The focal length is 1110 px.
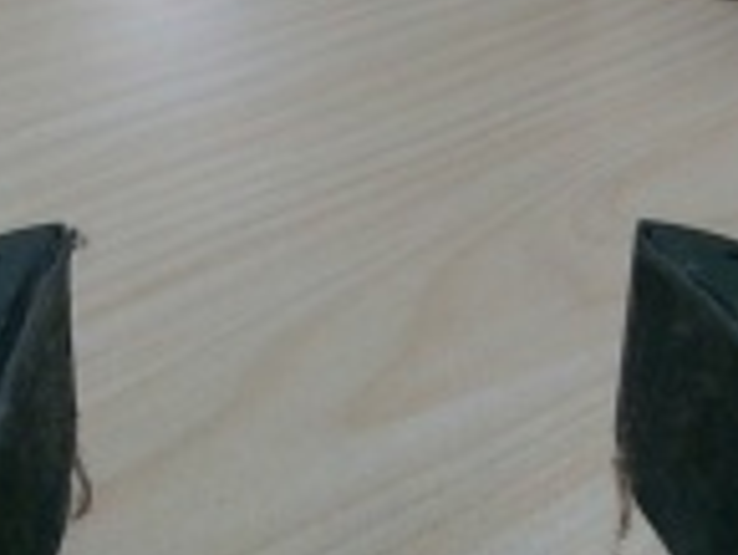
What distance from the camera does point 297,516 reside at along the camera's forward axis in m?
0.170

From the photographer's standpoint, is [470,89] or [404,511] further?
[470,89]

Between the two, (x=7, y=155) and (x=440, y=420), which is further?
(x=7, y=155)

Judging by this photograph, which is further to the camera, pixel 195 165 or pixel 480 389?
pixel 195 165

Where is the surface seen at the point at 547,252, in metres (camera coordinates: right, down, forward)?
(0.036, -0.005, 0.230)

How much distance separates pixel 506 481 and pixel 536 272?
0.058 m

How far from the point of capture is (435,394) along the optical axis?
0.638 ft

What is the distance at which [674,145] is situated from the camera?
10.62 inches

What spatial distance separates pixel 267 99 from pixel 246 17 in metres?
0.052

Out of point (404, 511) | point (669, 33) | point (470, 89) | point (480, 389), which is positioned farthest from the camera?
point (669, 33)

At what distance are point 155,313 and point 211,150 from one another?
62 mm

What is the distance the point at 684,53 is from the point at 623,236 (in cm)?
9.9

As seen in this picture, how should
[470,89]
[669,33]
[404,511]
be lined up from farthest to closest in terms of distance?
[669,33] > [470,89] > [404,511]

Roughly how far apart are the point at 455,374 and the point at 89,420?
0.064m

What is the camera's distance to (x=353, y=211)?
239mm

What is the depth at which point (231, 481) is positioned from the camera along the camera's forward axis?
175 millimetres

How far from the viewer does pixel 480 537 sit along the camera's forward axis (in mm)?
170

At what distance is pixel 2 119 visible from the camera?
26.4 cm

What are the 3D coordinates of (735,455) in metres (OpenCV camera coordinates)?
(0.027, 0.013, 0.086)

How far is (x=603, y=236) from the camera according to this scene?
0.236 metres

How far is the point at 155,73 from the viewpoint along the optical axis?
0.286m

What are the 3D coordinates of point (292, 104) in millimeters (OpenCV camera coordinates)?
(-20, -44, 276)

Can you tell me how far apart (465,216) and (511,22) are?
4.18 inches
